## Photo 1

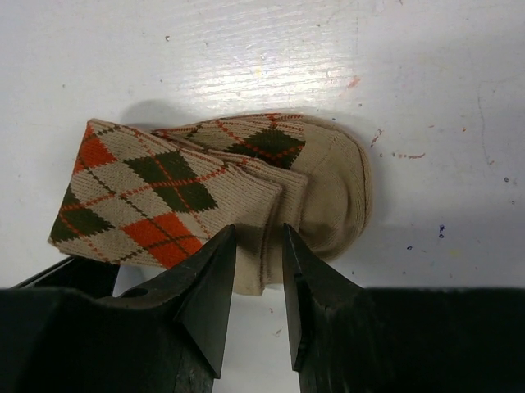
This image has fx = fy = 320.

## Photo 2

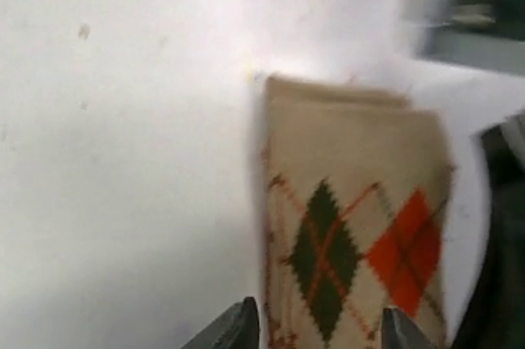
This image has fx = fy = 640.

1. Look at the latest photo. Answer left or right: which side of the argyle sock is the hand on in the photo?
left
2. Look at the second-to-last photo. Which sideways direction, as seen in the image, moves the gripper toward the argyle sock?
left
